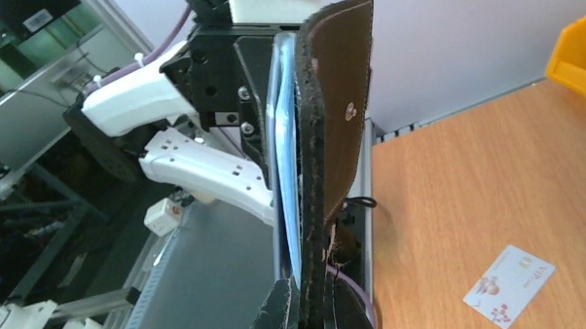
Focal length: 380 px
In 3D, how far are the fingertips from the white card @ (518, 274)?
The gap from the gripper tips to the white card @ (518, 274) is around 0.39 metres.
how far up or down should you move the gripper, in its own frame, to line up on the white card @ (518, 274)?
The gripper's vertical error to the white card @ (518, 274), expressed in its own frame, is 0.21 metres down.
